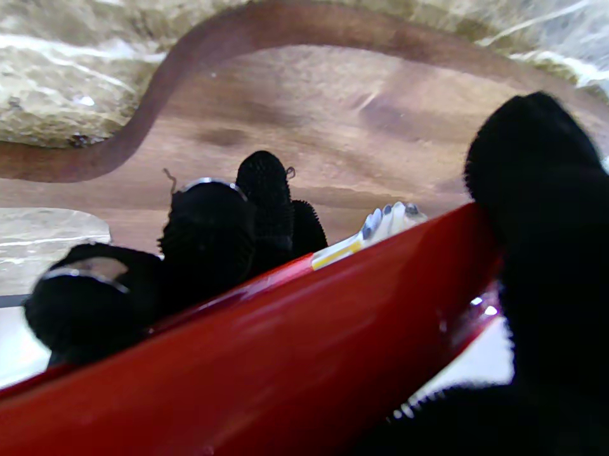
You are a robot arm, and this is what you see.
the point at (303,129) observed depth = 12.7 cm.
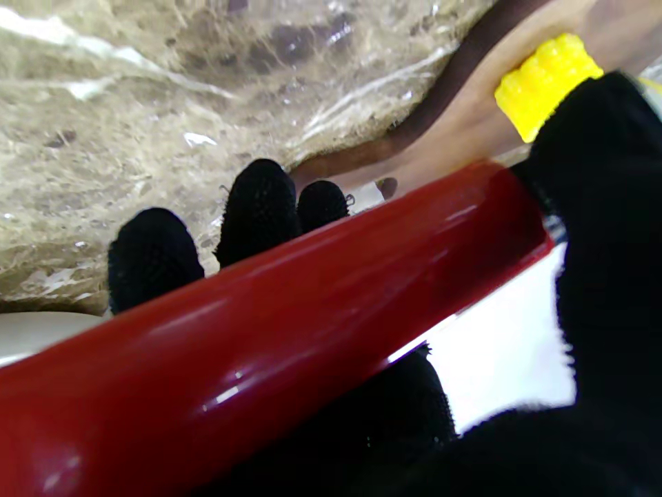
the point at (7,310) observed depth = 19.3 cm.
